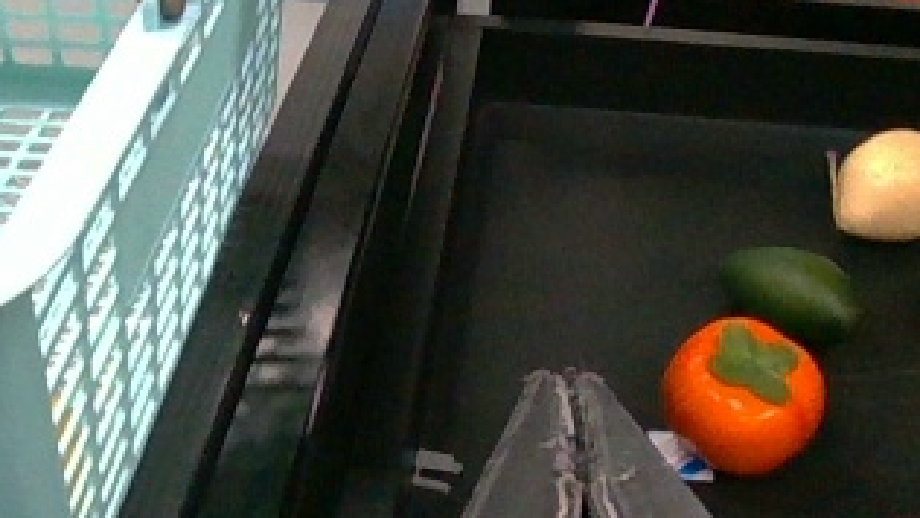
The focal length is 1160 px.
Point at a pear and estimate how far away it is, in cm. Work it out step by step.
Pixel: (895, 184)
Endpoints: (890, 132), (890, 240)
Span in the image = 240 - 132 = 108 px
True span ≈ 7.7 cm
Distance from the camera = focal length · true span / span in the image = 1160 · 7.7 / 108 = 82.7 cm
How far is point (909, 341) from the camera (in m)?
0.739
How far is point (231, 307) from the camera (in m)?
0.505
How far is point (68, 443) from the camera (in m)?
0.323
